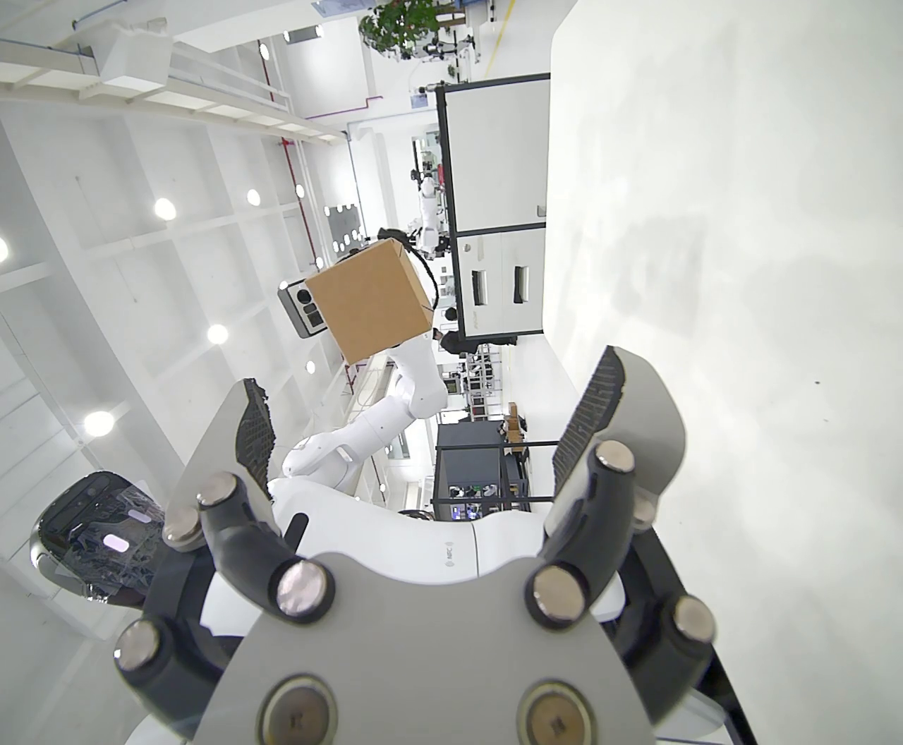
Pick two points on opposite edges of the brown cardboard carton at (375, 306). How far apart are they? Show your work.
Actual span ≈ 8.0 cm
Edges: (350, 257), (395, 346)
Apparent span = √((395 - 350)² + (346 - 257)²) = 100 px
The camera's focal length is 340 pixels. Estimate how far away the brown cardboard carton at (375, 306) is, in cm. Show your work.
Distance = focal length × actual span / apparent span = 340 × 8.0 / 100 = 27.2 cm
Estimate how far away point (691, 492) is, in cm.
29.4
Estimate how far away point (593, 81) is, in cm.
43.0
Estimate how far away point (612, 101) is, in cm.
38.5
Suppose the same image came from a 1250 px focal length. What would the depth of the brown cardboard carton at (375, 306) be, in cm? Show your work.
Distance = focal length × actual span / apparent span = 1250 × 8.0 / 100 = 100.0 cm
